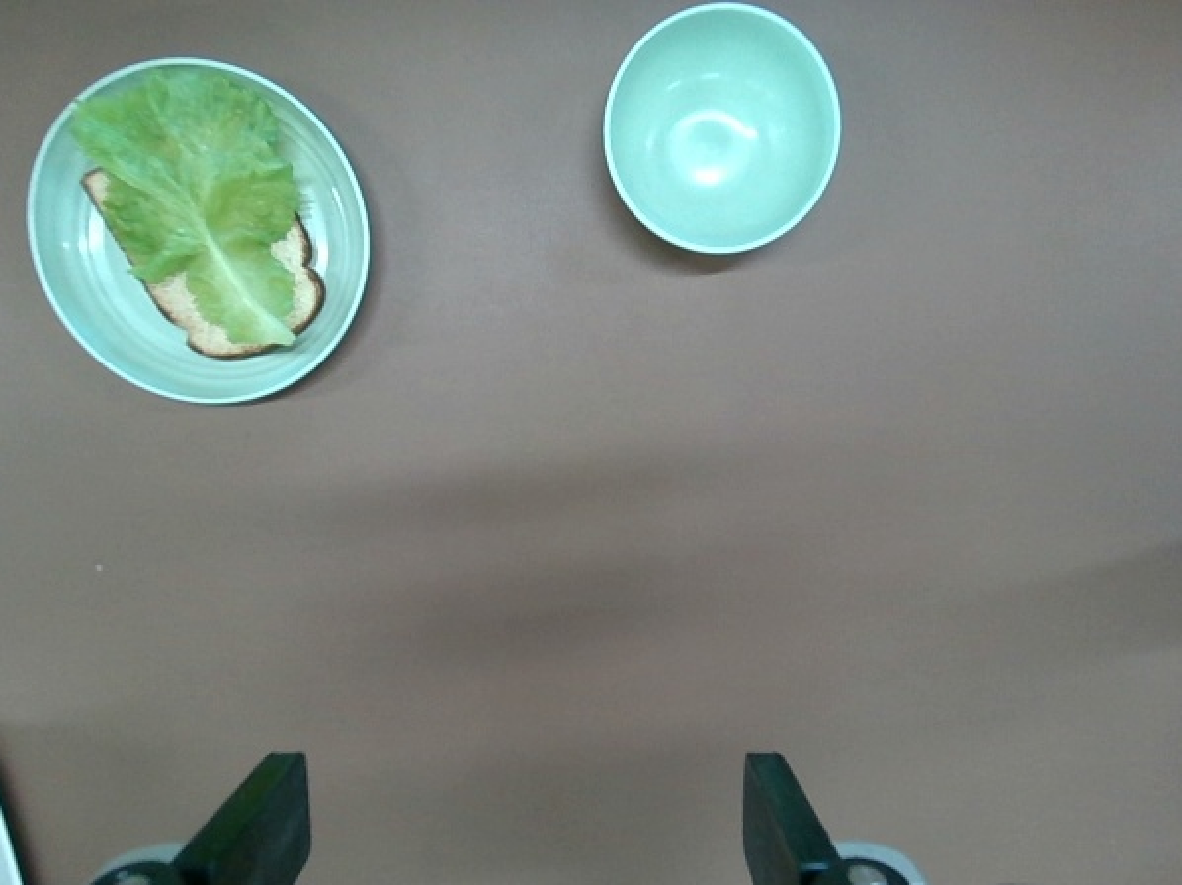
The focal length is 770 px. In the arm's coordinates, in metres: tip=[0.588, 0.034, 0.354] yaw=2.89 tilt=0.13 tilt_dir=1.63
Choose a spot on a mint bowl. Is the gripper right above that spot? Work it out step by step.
Mint bowl: pixel (722, 129)
Where the gripper would land: (538, 466)
Gap right in the image: about 0.120 m
Gap up in the image: about 0.208 m
Image right, in the arm's axes = (cos(yaw), sin(yaw)) = (cos(2.89), sin(2.89)) = (-0.969, 0.249)
Image up, in the arm's axes = (-sin(yaw), cos(yaw)) = (-0.249, -0.969)
Move = gap right * image right + gap up * image up = 0.120 * (-0.969, 0.249) + 0.208 * (-0.249, -0.969) = (-0.168, -0.172) m
Goal = tip + move = (0.588, 0.034) + (-0.168, -0.172) = (0.420, -0.138) m
Distance to move = sqrt((-0.168)^2 + (-0.172)^2) = 0.240 m
Lined up (within 0.02 m)? 0.240 >= 0.02, so no
